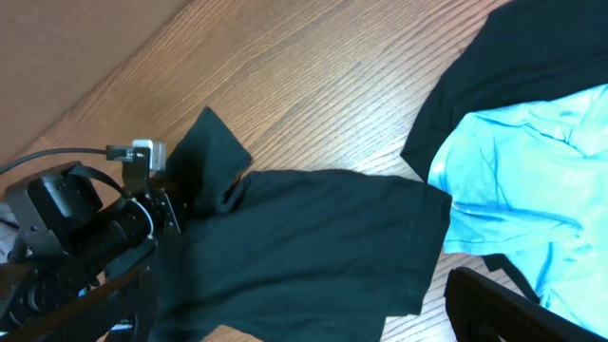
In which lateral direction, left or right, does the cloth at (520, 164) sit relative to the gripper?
Right.
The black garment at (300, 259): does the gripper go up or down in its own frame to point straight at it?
Down.
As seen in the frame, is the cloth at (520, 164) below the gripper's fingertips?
No.
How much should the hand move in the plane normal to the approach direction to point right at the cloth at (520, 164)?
25.2 centimeters right; 7.1 centimeters down.
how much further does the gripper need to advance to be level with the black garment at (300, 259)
28.8 centimeters.
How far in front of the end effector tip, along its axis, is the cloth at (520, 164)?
25.5 centimeters.
